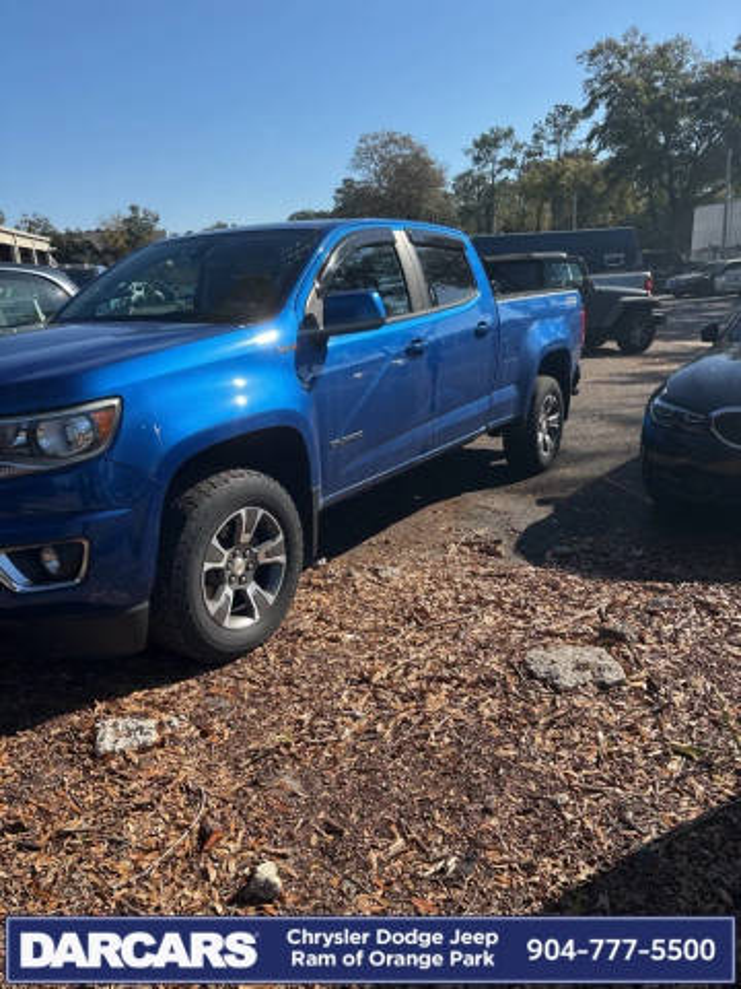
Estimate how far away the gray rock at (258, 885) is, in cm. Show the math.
Edges: (262, 861), (262, 905)
True size ≈ 11.9 cm
Size in pixels = 905 − 861 = 44 px
Focal length ≈ 810 px
Distance = focal length × true size ÷ size in pixels = 810 × 11.9 ÷ 44 = 219.1 cm
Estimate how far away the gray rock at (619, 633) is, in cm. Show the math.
Edges: (598, 631), (636, 635)
True size ≈ 16.9 cm
Size in pixels = √((636 − 598)² + (635 − 631)²) = 38 px
Distance = focal length × true size ÷ size in pixels = 810 × 16.9 ÷ 38 = 360.2 cm
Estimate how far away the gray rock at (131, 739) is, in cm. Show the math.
Edges: (94, 738), (159, 730)
True size ≈ 23.7 cm
Size in pixels = √((159 − 94)² + (738 − 730)²) = 65 px
Distance = focal length × true size ÷ size in pixels = 810 × 23.7 ÷ 65 = 295.3 cm
